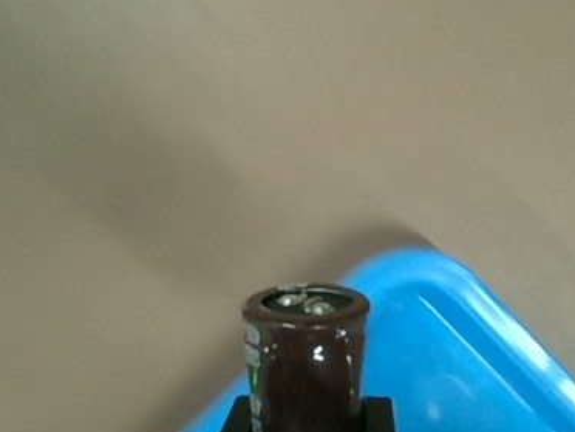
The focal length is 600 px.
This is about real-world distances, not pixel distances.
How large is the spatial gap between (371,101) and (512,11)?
0.077m

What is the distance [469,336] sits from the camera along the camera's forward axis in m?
0.272

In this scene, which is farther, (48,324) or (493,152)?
(48,324)

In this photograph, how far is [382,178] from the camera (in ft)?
0.912

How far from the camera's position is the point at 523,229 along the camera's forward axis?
27.5cm

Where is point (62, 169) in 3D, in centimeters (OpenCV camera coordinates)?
(-10.3, -2.1, 28.9)

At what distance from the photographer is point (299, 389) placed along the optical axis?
0.428 ft

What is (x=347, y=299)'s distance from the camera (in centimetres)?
14.3

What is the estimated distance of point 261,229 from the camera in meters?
0.284

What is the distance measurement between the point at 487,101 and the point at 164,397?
20.8cm

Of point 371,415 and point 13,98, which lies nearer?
point 371,415

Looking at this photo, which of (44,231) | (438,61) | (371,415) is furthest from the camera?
(44,231)

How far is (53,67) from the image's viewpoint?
285 mm

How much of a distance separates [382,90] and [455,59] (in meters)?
0.036

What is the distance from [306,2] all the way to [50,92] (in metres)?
0.124

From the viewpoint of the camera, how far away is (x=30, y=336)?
29.7 cm

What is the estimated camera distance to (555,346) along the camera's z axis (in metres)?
0.278

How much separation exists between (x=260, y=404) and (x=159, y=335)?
0.544ft

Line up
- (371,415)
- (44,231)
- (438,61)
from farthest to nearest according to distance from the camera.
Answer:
(44,231)
(438,61)
(371,415)

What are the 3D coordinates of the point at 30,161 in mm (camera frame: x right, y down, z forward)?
(-118, -25, 289)

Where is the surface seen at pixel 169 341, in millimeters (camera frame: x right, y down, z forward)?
(-56, 60, 292)

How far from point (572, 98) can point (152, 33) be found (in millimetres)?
196
